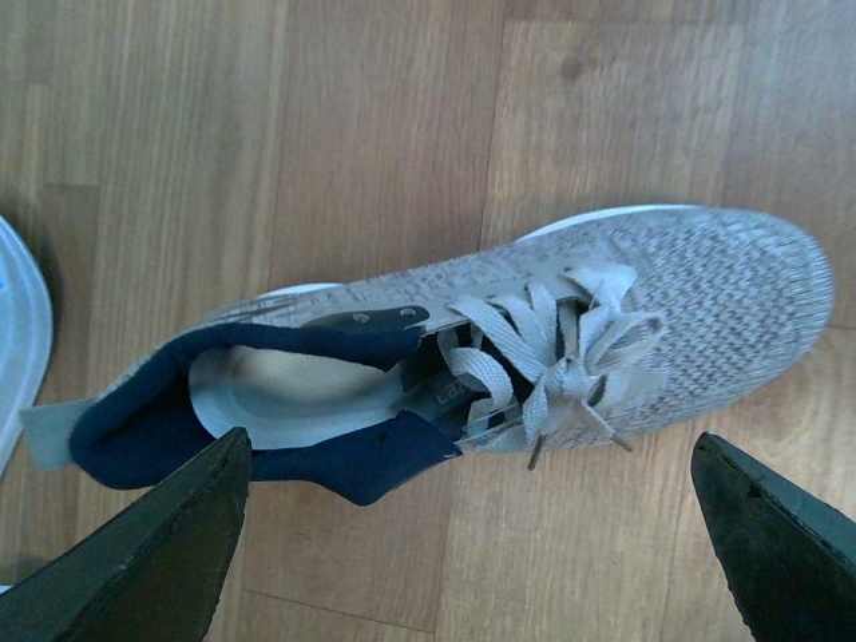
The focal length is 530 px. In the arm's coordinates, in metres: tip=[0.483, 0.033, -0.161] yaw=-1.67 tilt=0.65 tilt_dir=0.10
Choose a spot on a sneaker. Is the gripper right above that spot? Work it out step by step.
Sneaker: at (617, 324)
Spot straight below the gripper: (482, 425)
Error right in the picture ≈ 0.039 m
Error up in the picture ≈ 0.030 m
Picture right, in the arm's axes = (cos(yaw), sin(yaw)) = (cos(-1.67), sin(-1.67)) = (-0.099, -0.995)
Picture up, in the arm's axes = (-sin(yaw), cos(yaw)) = (0.995, -0.099)
Move = error right × picture right + error up × picture up = 0.039 × (-0.099, -0.995) + 0.030 × (0.995, -0.099) = (0.026, -0.042) m
New position = tip + move = (0.483, 0.033) + (0.026, -0.042) = (0.509, -0.009) m
Distance to move = √(0.026² + (-0.042)²) = 0.049 m
Lined up (within 0.02 m)? 0.049 ≥ 0.02, so no
